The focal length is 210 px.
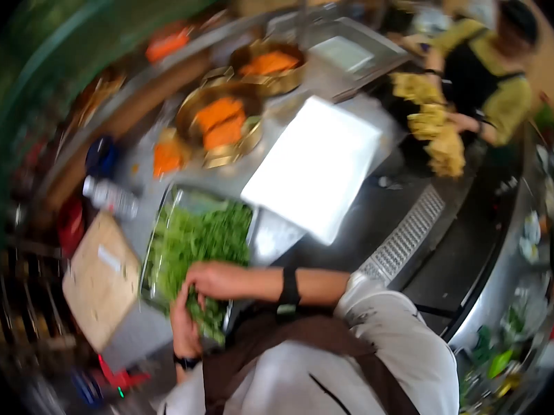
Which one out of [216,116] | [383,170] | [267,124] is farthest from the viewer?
[383,170]

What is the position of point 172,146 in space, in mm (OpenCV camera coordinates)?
(-318, -184, 574)

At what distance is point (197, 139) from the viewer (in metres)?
0.659

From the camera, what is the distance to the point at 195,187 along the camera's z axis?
61.9cm

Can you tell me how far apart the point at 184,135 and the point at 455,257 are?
1.570 m

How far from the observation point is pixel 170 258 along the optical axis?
531 mm

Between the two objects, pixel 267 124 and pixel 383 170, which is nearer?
pixel 267 124

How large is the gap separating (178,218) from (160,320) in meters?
0.327

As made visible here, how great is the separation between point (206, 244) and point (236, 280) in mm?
161

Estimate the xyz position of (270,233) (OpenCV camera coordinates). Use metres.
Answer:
(-0.018, 0.070, 0.576)

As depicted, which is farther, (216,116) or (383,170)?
(383,170)

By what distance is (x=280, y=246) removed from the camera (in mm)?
567

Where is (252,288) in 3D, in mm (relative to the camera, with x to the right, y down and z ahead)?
(-42, 137, 342)

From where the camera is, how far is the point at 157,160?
0.621 meters

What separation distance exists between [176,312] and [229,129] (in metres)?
0.529

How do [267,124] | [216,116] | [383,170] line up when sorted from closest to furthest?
[216,116]
[267,124]
[383,170]

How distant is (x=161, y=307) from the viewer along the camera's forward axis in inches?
20.71

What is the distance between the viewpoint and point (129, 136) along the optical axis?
676 mm

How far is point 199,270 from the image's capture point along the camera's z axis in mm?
361

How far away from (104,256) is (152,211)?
0.821ft

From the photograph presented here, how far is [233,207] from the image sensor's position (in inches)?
23.08

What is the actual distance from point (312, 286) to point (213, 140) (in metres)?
0.510
